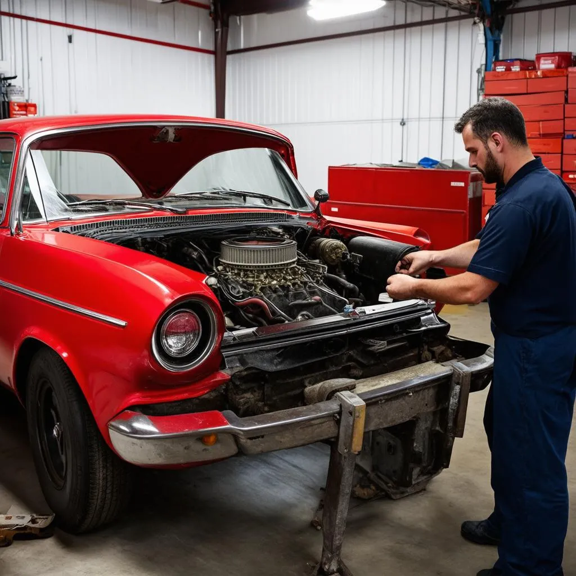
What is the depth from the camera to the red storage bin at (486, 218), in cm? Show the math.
Edges: (483, 207), (482, 227)
Actual size across the view ≈ 23.9 cm
Apparent size = √((483 − 482)² + (227 − 207)²) = 20 px
Focal length ≈ 660 px
Distance from the camera = focal length × actual size / apparent size = 660 × 23.9 / 20 = 788.7 cm
